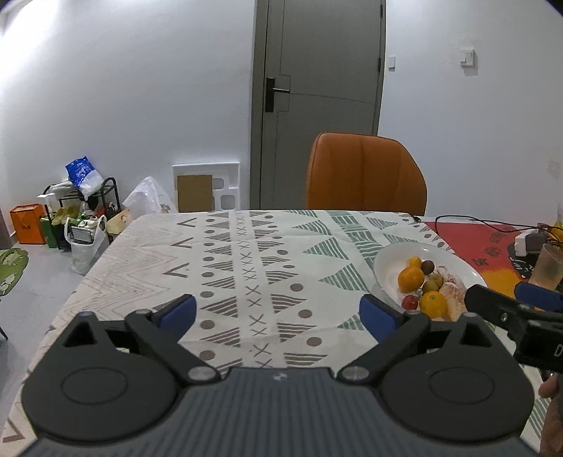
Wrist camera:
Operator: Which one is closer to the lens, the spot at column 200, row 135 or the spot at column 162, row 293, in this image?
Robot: Closer: the spot at column 162, row 293
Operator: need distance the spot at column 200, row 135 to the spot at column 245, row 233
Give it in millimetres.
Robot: They're about 1342 millimetres apart.
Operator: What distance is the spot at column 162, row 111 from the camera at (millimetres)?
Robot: 1462 millimetres or so.
